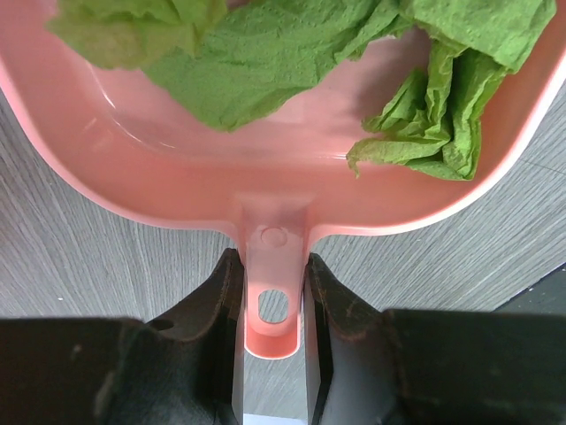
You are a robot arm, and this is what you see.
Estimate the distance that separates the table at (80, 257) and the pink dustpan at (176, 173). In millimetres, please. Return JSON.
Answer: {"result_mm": 114}
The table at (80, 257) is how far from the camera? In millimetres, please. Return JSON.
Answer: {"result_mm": 201}
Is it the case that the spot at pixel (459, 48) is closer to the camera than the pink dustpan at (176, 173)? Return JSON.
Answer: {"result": true}
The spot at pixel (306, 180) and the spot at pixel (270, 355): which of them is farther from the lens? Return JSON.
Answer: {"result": "spot at pixel (270, 355)"}
